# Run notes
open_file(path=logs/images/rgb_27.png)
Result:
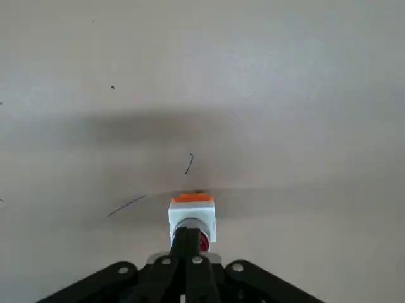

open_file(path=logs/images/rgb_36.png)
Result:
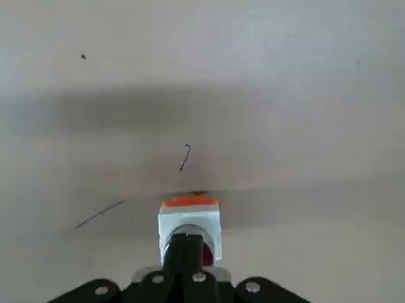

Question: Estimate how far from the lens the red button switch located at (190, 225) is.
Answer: Roughly 197 mm.

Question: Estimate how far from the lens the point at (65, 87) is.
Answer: The depth is 222 mm.

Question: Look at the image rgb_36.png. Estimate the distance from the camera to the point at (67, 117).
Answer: Looks like 226 mm.

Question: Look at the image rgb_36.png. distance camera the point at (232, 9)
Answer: Maybe 208 mm.

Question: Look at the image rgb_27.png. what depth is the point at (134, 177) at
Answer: Looks like 235 mm.

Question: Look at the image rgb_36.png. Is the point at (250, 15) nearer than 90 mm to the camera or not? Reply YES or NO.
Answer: NO.

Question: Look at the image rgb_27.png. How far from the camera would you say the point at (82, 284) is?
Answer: Close to 94 mm.

